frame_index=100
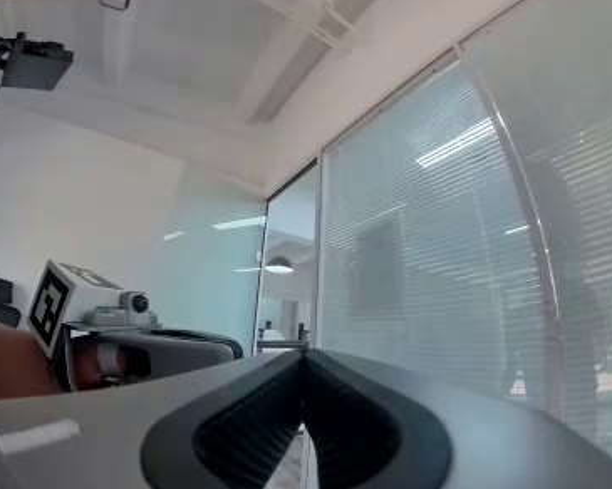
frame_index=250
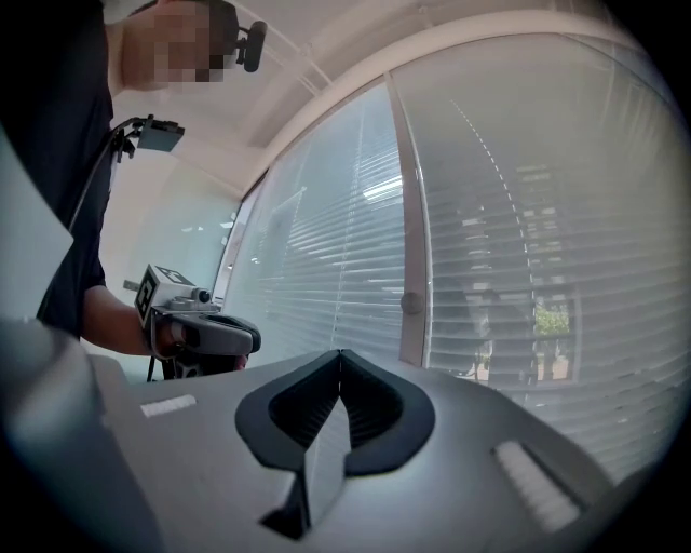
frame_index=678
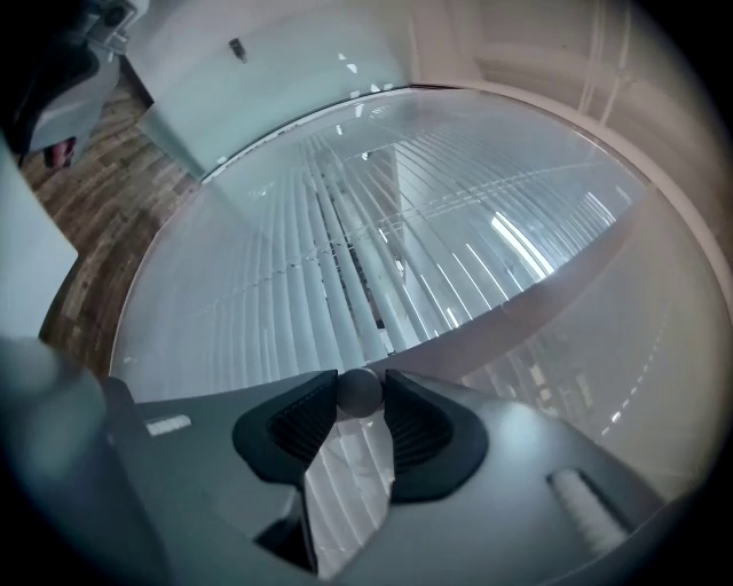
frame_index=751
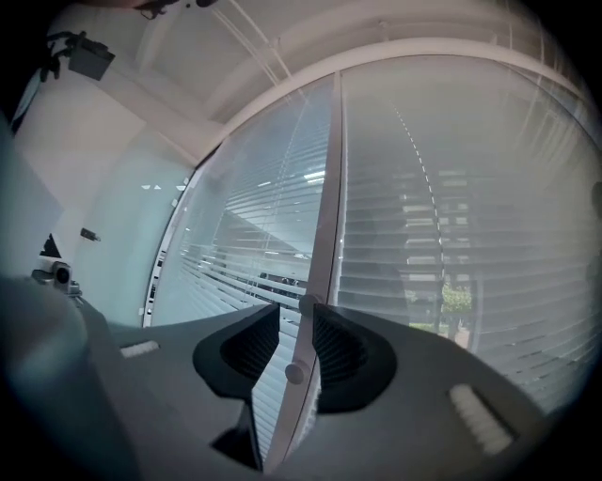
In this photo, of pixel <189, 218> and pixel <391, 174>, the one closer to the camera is pixel <391, 174>.
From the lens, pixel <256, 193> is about 0.41 m away.
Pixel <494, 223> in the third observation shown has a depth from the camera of 0.16 m.
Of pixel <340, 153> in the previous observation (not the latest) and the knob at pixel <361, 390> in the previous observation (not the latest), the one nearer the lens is the knob at pixel <361, 390> in the previous observation (not the latest).
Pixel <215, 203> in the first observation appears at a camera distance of 1.95 m.
